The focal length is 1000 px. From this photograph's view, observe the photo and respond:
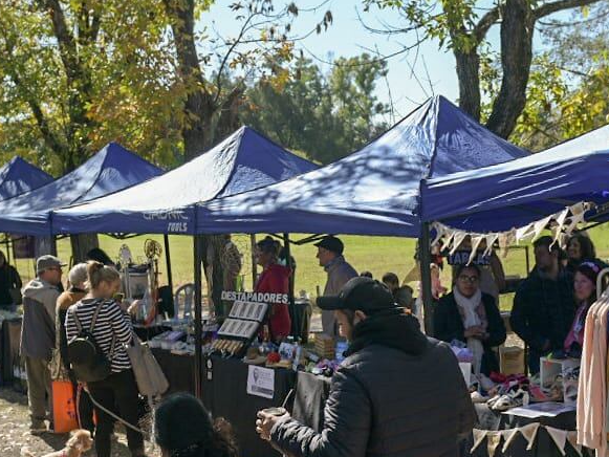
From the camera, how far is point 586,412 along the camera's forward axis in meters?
5.36

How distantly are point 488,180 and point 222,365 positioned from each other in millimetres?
3548

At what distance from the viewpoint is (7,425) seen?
37.0 feet

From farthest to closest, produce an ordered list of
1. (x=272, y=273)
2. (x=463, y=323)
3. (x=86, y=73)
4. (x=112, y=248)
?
(x=112, y=248)
(x=86, y=73)
(x=272, y=273)
(x=463, y=323)

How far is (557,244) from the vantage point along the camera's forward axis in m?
7.88

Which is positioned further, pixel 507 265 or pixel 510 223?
pixel 507 265

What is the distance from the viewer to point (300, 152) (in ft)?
180

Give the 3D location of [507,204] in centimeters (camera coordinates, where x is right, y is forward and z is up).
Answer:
(127, 618, 15)

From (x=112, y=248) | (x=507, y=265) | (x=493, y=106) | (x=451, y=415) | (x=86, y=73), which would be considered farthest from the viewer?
(x=112, y=248)

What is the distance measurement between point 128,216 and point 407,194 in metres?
3.82

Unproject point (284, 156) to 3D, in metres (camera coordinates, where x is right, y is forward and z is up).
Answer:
(-0.19, 10.70, 0.74)

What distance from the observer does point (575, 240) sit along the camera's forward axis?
8995 millimetres

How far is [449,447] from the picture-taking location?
3655mm

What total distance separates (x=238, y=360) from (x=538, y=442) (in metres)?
3.53

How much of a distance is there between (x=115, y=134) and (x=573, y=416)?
42.3 ft

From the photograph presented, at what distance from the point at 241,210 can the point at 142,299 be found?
314cm

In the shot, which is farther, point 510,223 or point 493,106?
point 493,106

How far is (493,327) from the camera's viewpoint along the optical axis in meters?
8.53

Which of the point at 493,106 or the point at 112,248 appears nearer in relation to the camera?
the point at 493,106

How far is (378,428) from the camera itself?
11.6 feet

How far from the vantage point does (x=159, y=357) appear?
9.91 metres

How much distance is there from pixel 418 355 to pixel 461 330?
484cm

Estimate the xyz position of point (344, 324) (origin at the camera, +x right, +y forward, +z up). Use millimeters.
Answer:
(158, 3913, -376)
